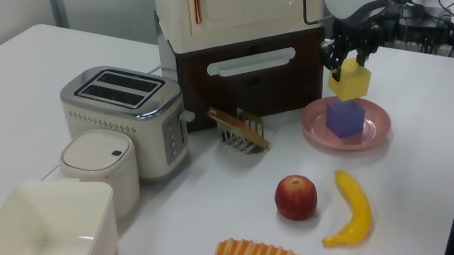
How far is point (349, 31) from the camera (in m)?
1.093
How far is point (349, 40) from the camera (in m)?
1.130
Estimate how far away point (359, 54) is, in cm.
119.4
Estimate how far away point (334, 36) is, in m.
1.133
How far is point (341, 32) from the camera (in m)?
1.106
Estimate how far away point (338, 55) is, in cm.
115.3
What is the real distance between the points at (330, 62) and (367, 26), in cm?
10.5
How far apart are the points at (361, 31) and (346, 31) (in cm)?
2.8
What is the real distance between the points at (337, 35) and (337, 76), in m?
0.108
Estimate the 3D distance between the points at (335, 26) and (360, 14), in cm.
20.9
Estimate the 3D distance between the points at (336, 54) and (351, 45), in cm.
4.0
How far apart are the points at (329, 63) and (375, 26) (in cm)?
12.3
